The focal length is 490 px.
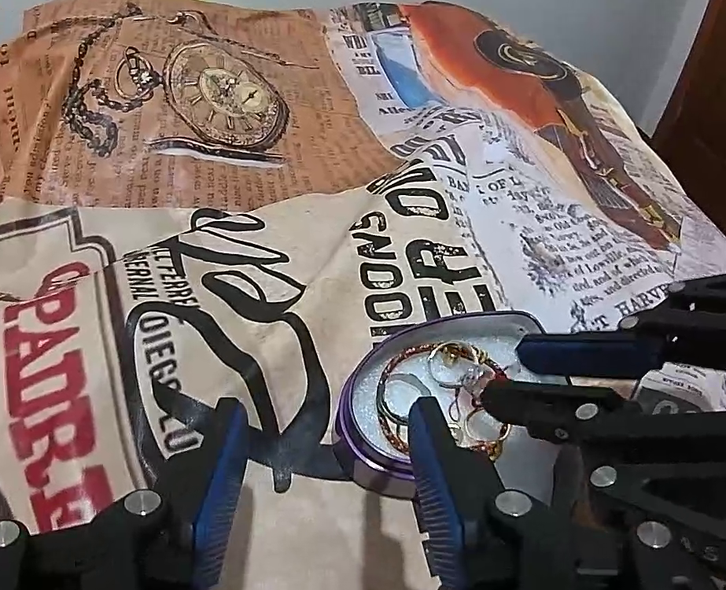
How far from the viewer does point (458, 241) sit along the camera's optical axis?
0.928 ft

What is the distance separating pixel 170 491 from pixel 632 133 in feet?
2.235

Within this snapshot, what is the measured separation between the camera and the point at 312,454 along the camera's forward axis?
18.5cm

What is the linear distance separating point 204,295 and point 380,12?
1.979ft

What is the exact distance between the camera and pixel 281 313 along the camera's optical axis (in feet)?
0.711

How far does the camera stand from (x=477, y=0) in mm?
1278

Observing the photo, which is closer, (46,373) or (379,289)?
(46,373)

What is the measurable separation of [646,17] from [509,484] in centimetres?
209.1

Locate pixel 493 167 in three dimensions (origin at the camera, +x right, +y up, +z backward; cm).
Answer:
(9.9, 9.5, -34.7)

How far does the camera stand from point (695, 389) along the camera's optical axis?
0.638ft

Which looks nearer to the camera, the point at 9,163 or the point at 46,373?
the point at 46,373

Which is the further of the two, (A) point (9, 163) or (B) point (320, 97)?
(B) point (320, 97)

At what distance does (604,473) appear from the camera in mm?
102

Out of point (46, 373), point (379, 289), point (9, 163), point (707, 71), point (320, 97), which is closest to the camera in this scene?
point (46, 373)

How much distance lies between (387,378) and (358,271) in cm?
7.1

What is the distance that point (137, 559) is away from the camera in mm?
62

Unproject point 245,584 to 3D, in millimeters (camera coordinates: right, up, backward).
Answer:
(-39, -102, -143)

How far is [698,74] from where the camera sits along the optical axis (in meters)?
1.530

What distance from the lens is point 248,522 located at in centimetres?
16.1

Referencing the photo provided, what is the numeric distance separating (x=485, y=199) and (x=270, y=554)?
261 millimetres

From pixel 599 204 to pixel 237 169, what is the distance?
1.020 ft

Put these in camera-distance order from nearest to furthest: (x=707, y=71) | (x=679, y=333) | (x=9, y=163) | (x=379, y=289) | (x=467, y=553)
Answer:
(x=467, y=553) < (x=679, y=333) < (x=379, y=289) < (x=9, y=163) < (x=707, y=71)

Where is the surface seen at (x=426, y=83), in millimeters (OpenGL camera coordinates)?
(84, 268, -573)
